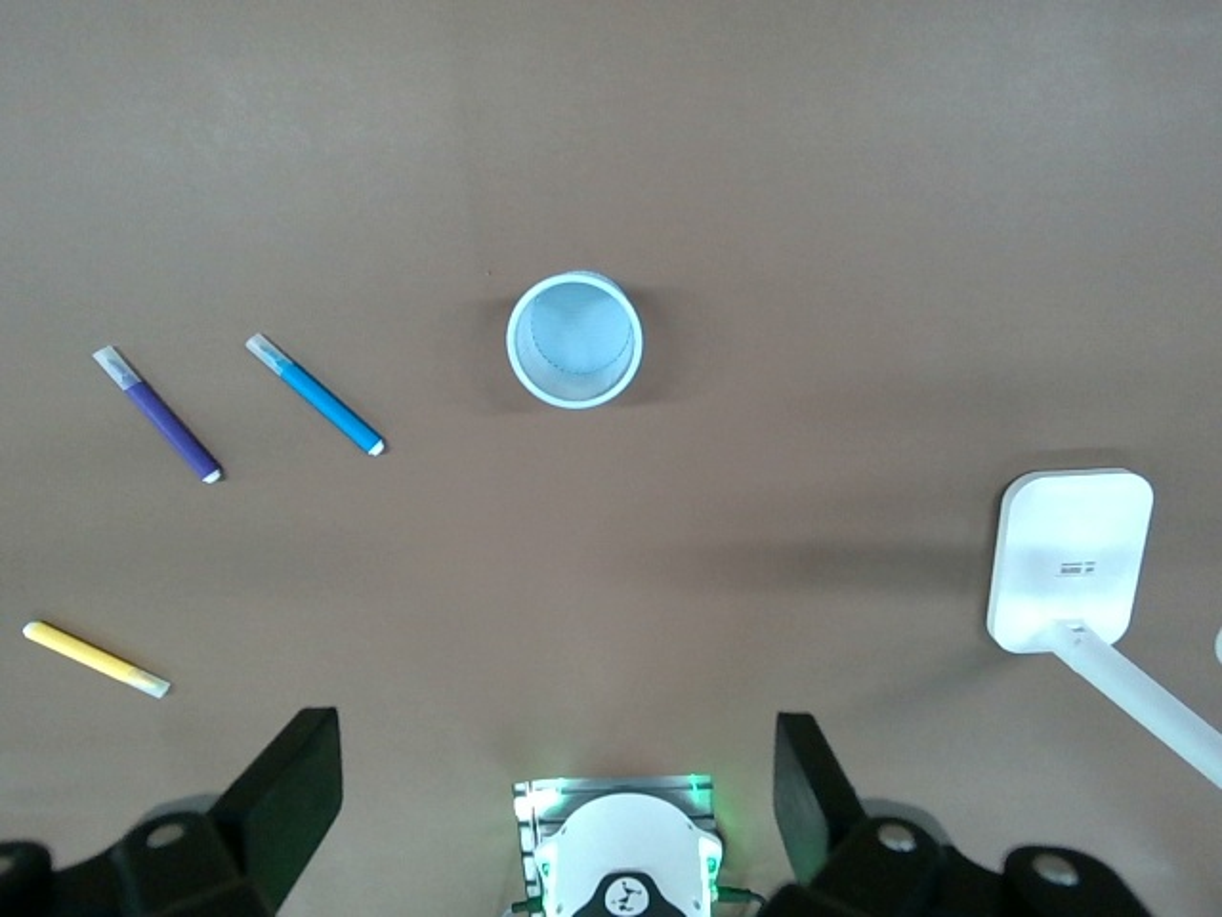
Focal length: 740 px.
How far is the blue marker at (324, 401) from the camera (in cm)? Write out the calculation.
True size ~ 13.7 cm
Edge pixels: (252, 338), (382, 452)
Size in the image = sqrt((382 - 252)**2 + (452 - 338)**2) = 173 px
Depth = focal length * true size / size in the image = 740 * 13.7 / 173 = 58.6 cm
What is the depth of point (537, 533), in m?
0.64
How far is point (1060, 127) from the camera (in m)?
0.54
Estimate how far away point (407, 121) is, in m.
0.54
